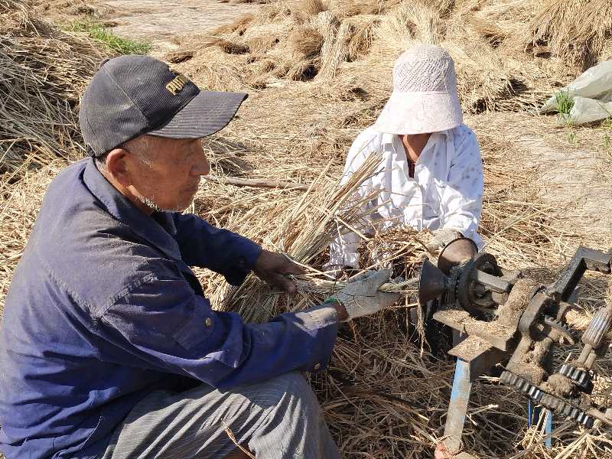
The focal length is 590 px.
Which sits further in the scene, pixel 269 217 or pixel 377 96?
pixel 377 96

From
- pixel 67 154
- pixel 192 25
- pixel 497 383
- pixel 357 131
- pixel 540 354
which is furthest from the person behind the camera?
pixel 192 25

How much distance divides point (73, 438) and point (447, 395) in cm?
150

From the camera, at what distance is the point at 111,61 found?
1.80 metres

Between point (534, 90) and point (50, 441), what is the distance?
18.6ft

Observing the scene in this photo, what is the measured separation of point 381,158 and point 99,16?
31.4 feet

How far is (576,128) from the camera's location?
527cm

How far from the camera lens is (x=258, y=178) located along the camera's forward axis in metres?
4.50

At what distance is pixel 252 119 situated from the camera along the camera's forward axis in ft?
20.0

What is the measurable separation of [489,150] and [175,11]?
8.58 meters

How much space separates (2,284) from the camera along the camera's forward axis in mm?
3055

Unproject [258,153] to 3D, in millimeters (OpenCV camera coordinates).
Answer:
(-407, -658, 5141)

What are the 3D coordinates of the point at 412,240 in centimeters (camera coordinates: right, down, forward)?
(46, 5, 258)

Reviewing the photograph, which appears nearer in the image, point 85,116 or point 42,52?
point 85,116

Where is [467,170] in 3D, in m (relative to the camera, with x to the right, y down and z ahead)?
(0.76, -0.28, 2.81)

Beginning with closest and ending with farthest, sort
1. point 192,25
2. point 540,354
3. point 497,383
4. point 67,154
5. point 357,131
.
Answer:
point 540,354
point 497,383
point 67,154
point 357,131
point 192,25

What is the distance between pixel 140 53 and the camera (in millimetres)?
8156

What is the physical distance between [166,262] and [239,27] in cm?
803

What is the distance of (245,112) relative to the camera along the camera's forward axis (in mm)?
6332

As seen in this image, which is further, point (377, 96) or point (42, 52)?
point (377, 96)

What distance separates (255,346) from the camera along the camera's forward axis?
185 cm

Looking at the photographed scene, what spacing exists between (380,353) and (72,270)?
1.43 metres

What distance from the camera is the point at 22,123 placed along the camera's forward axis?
4.64 metres
